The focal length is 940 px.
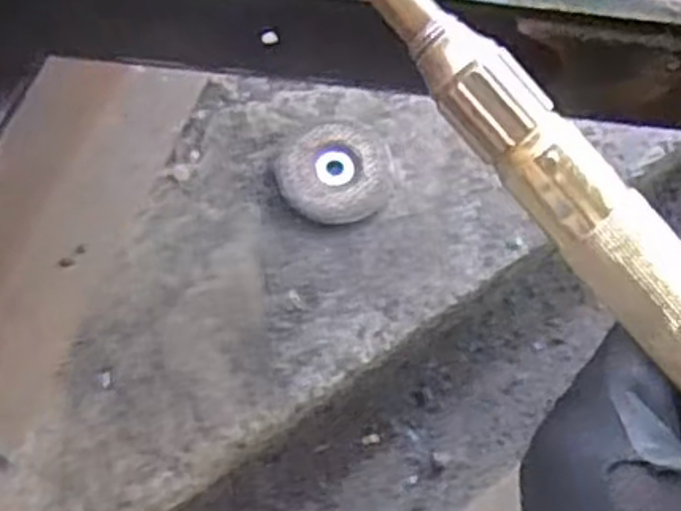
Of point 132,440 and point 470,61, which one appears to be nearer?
point 470,61

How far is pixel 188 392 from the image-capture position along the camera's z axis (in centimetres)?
69.0

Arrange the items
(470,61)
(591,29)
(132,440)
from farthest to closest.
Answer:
1. (132,440)
2. (591,29)
3. (470,61)

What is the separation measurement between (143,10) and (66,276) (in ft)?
0.68

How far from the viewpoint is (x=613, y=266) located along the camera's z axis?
0.27 meters

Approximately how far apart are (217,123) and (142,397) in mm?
230

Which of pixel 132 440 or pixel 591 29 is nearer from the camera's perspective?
pixel 591 29

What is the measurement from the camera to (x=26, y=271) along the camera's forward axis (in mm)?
703

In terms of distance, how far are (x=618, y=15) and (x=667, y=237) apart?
0.649 feet

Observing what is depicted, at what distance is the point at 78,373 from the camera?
69.8 cm

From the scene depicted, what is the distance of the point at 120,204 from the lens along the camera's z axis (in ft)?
2.44

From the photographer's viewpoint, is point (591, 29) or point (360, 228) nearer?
point (591, 29)

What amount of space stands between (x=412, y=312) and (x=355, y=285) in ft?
0.16

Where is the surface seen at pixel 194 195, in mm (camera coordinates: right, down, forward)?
(-115, -48, 753)

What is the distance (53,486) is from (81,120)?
28.0 centimetres

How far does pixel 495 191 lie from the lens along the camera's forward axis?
2.476ft

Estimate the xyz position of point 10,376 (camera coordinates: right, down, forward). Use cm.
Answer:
(-23.4, 8.6, 67.9)

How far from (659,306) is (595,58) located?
0.22m

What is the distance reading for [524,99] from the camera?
0.26 meters

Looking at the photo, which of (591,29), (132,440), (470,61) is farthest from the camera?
(132,440)

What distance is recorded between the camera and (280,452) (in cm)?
77.9

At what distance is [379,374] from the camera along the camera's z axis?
814 mm

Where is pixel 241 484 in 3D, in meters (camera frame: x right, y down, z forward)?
(-0.080, 0.187, 0.773)
